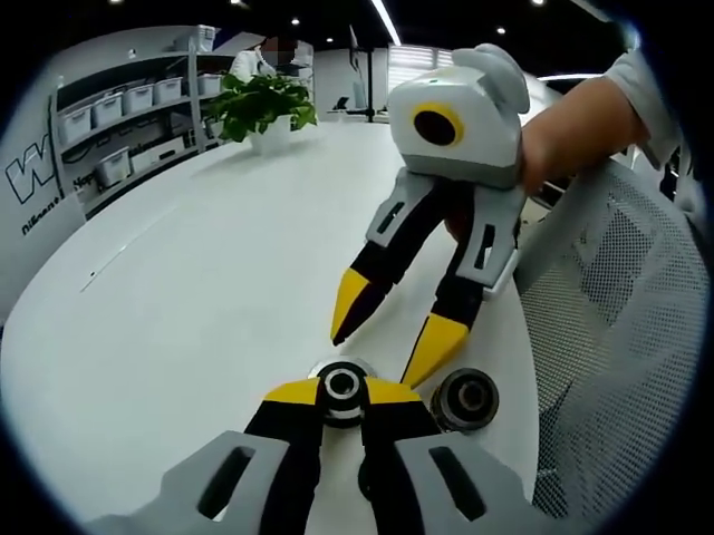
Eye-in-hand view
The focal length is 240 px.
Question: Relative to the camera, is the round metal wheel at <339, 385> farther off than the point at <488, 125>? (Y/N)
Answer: Y

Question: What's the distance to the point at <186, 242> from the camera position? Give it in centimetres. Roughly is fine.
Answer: around 27 centimetres

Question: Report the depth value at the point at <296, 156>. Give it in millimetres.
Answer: around 603 millimetres

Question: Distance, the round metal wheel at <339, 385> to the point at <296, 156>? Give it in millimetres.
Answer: around 638 millimetres

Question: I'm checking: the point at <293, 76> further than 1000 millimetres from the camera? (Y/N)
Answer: Y

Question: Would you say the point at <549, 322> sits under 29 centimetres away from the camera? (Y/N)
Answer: Y

